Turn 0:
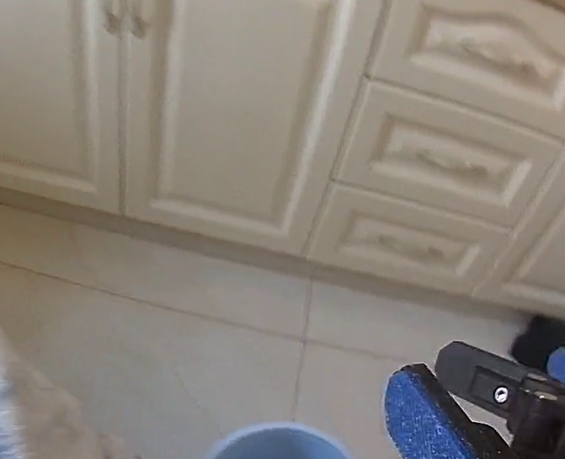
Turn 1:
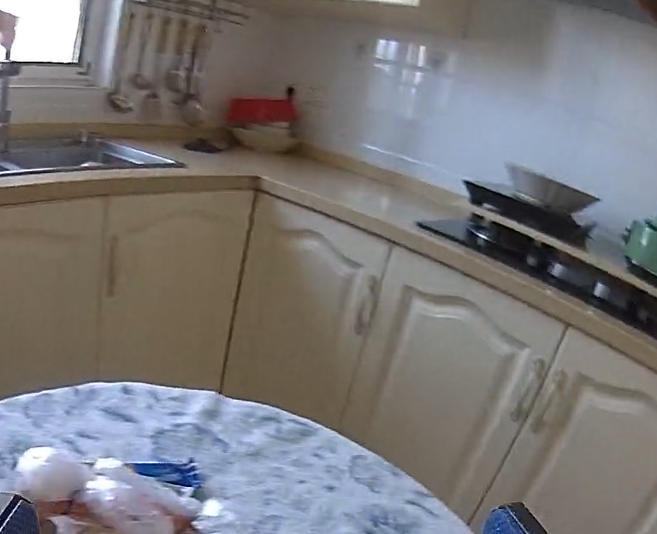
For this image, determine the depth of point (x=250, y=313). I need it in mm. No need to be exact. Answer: 1383 millimeters
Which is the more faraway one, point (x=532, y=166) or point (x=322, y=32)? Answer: point (x=322, y=32)
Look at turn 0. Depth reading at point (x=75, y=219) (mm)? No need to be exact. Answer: 915 millimeters
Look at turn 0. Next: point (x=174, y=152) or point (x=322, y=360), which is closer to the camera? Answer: point (x=174, y=152)
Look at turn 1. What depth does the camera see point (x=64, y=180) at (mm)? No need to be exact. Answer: 896 millimeters
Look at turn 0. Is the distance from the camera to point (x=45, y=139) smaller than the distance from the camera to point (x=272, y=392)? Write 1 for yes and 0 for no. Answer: 1
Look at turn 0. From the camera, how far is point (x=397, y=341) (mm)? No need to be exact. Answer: 1065 millimeters
